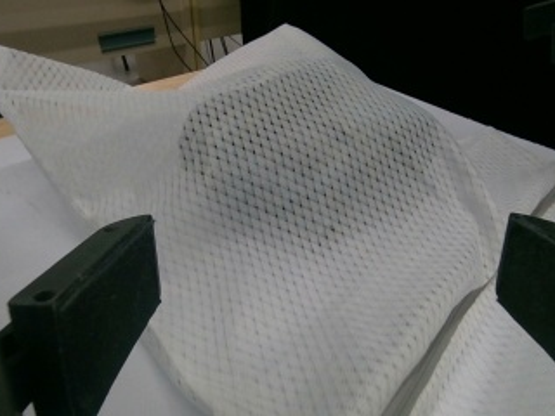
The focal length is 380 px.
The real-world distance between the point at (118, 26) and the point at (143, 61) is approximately 39.4 centimeters.
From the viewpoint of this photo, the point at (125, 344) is 8.0 centimeters away.
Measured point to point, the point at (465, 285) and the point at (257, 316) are 13.1 centimeters apart.
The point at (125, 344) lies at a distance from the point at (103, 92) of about 28.3 centimeters.
